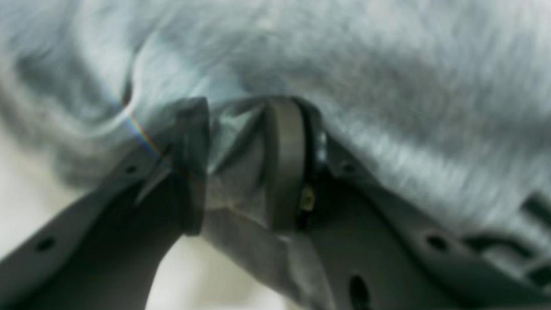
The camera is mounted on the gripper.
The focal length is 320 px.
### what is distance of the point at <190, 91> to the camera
106 mm

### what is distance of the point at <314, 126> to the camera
90 mm

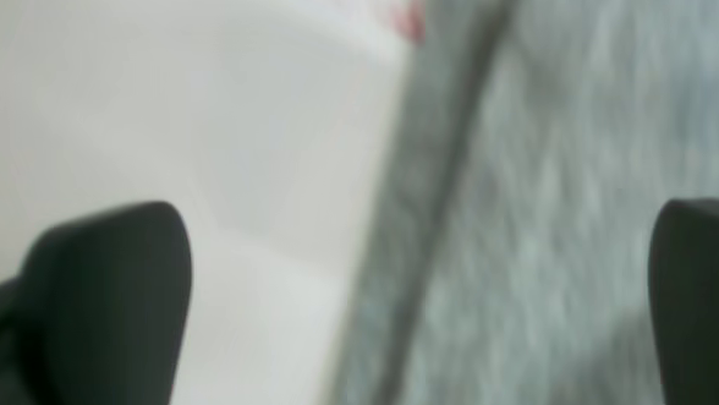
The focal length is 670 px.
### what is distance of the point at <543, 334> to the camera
135 mm

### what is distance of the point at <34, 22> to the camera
132 mm

